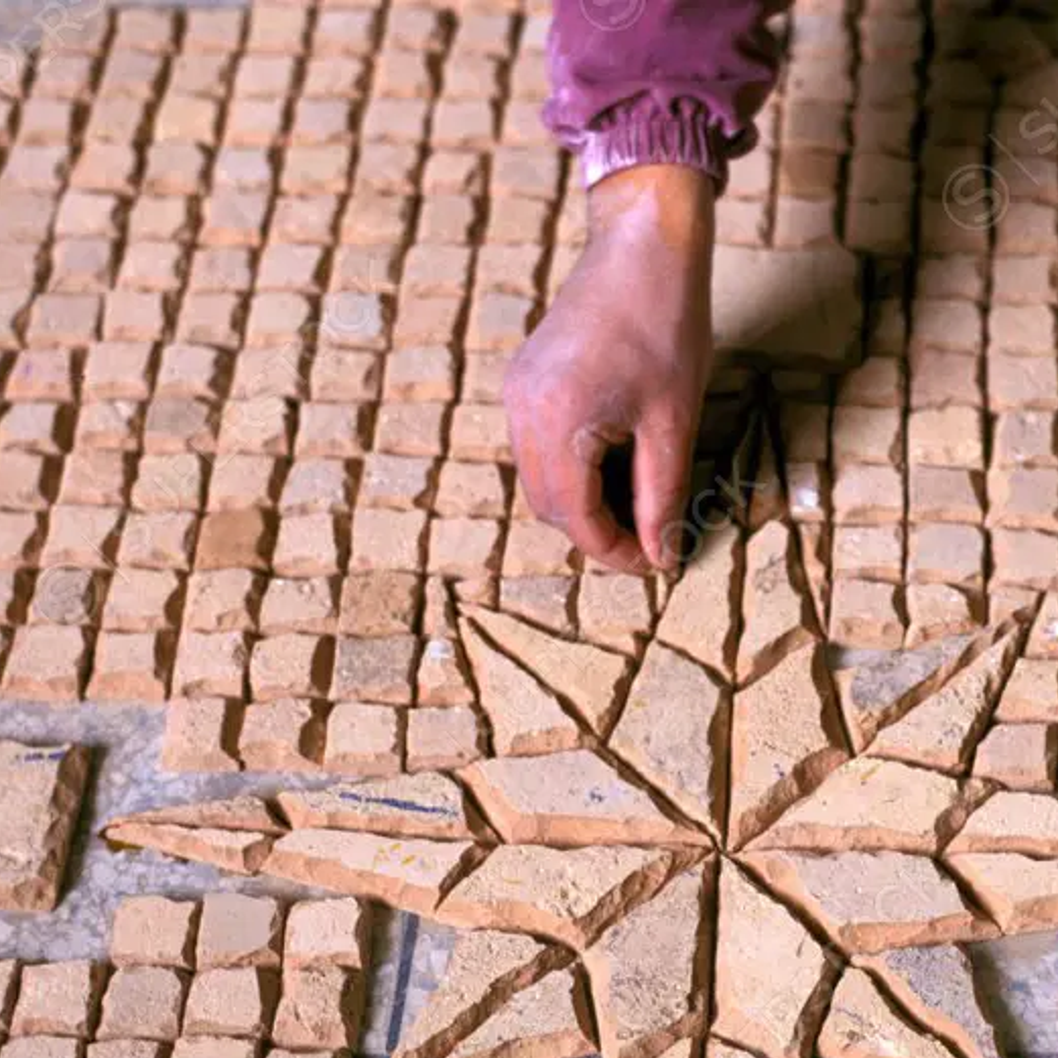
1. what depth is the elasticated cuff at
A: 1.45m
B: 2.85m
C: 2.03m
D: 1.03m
A
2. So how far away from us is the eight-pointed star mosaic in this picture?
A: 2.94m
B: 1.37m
B
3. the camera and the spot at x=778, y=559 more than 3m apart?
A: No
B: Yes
A
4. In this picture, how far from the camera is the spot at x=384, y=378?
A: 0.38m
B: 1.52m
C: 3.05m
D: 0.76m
B
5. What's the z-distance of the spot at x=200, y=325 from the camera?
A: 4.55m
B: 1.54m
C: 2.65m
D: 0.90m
B
